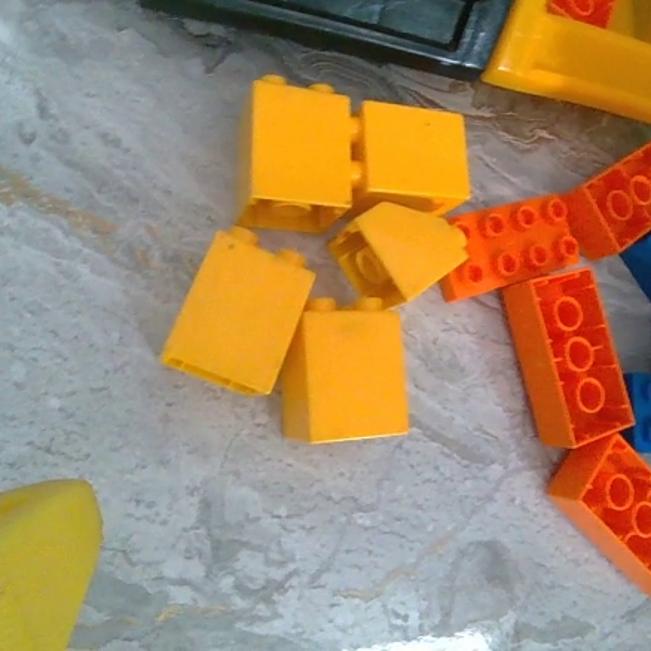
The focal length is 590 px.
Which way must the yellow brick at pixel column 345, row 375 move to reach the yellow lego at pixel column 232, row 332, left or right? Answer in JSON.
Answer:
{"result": "left"}
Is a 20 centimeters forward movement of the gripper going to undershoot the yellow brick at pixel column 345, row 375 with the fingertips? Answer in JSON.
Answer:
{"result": false}
